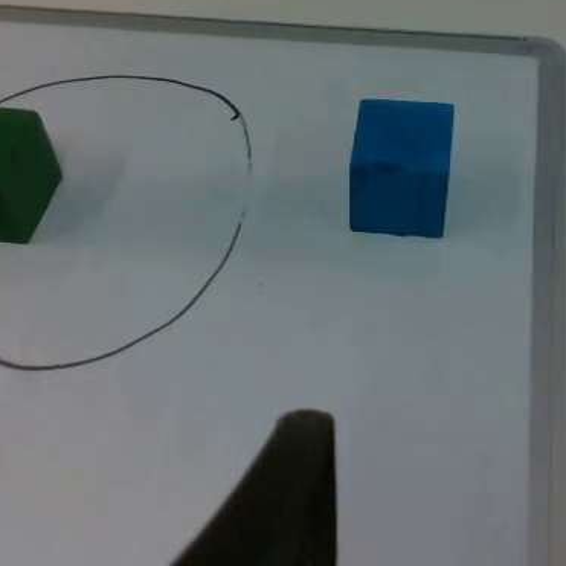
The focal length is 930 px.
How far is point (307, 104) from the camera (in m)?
0.550
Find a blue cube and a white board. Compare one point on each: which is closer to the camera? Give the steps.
Blue cube: at (401, 142), depth ≈ 45.4 cm
White board: at (99, 463), depth ≈ 40.3 cm
Depths: 40.3 < 45.4
Closer: white board
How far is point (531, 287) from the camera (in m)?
0.460
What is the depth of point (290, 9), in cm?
61.9
